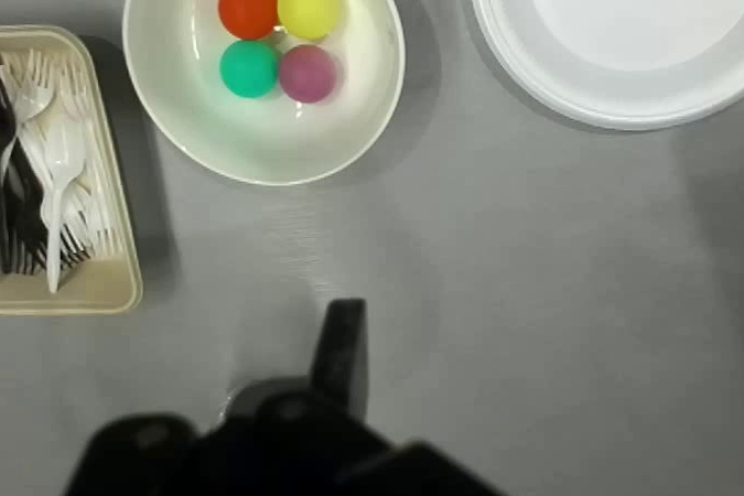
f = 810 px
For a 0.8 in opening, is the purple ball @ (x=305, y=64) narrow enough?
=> Nope
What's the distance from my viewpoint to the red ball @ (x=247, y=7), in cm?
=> From the lens, the red ball @ (x=247, y=7) is about 52.1 cm away.
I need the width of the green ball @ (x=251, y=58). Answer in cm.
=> The real-world width of the green ball @ (x=251, y=58) is close to 3.8 cm.
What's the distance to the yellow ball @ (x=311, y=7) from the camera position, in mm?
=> The yellow ball @ (x=311, y=7) has a depth from the camera of 517 mm.
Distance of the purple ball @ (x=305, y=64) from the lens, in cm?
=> The distance between the lens and the purple ball @ (x=305, y=64) is 53.5 cm.
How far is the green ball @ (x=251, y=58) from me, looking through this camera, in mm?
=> The estimated depth of the green ball @ (x=251, y=58) from the camera is 535 mm.
